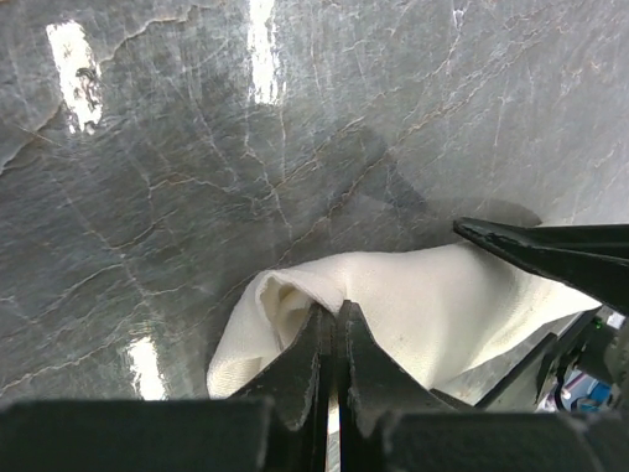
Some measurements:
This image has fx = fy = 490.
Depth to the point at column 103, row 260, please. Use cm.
Around 11.6cm.
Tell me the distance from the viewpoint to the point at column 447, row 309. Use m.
I'd estimate 0.180m.
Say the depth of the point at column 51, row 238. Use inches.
About 4.2in from the camera.
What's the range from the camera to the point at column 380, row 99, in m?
Roughly 0.160m from the viewpoint.
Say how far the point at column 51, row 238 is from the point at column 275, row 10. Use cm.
7.4cm or so.
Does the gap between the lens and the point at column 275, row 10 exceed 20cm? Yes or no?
No
